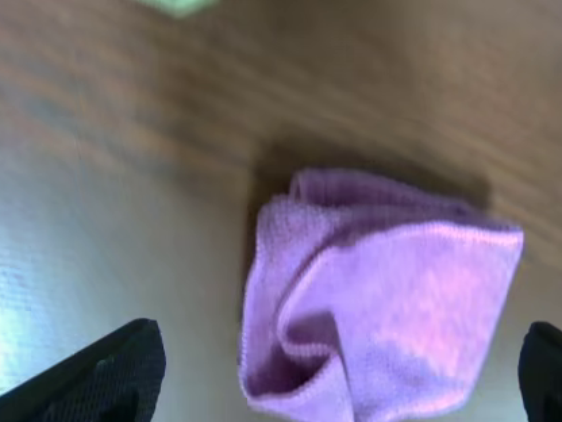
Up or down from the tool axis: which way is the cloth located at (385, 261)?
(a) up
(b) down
(b)

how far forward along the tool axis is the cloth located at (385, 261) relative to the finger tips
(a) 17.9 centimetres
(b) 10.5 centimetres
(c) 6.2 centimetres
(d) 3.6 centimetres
(b)

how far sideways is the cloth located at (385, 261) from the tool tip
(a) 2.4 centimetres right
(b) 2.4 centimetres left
(a)

